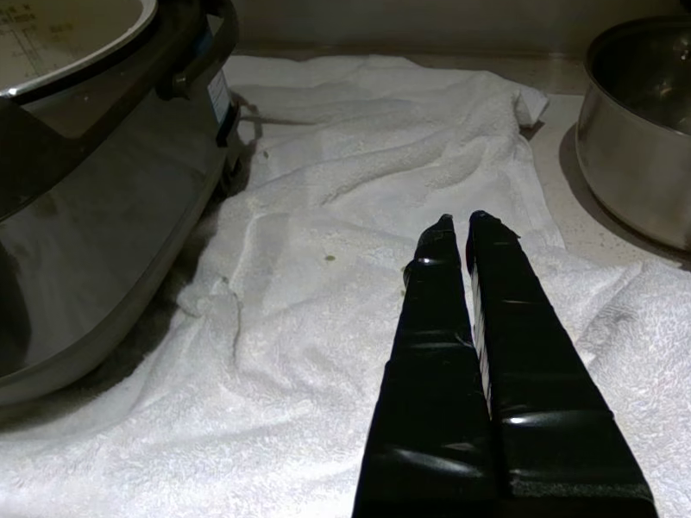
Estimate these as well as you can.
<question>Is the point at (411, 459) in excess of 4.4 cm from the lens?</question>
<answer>yep</answer>
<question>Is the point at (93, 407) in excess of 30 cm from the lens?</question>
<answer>yep</answer>
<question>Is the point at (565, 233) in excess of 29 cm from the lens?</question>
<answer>yep</answer>
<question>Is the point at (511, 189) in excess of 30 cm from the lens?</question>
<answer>yep</answer>
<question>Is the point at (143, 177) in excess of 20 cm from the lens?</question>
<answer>yep</answer>
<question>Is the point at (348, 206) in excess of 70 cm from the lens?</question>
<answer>nope</answer>
